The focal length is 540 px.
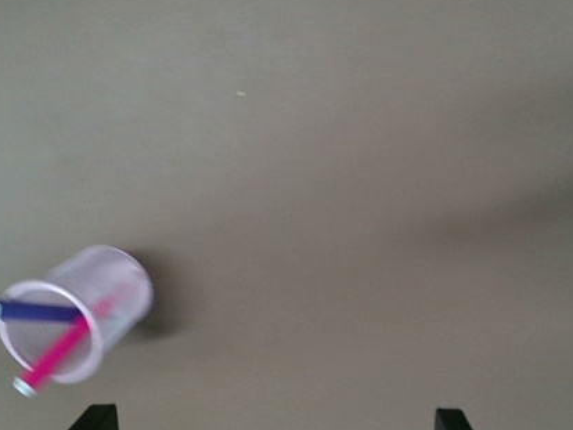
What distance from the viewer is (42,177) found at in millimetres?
518

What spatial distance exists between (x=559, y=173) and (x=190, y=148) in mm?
307

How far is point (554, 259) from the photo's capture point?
1.405 feet

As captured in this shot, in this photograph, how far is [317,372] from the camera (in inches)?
20.04

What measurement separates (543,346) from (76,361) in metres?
0.399

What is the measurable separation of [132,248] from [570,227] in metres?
0.389

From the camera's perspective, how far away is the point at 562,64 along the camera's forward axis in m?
0.388

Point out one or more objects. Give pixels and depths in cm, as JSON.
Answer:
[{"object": "holder", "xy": [101, 300], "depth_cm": 45.2}]

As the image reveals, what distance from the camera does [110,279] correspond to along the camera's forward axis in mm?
477

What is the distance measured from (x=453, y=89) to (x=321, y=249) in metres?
0.173

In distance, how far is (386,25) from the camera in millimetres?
410

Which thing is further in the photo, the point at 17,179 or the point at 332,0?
the point at 17,179

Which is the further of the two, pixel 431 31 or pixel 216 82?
pixel 216 82

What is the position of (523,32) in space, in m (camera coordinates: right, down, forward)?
(0.176, -0.136, 0.389)

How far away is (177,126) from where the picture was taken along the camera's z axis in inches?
18.58

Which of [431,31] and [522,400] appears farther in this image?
[522,400]

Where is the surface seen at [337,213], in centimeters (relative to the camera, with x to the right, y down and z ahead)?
(4.4, -0.1, 46.1)

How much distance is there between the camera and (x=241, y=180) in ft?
1.550
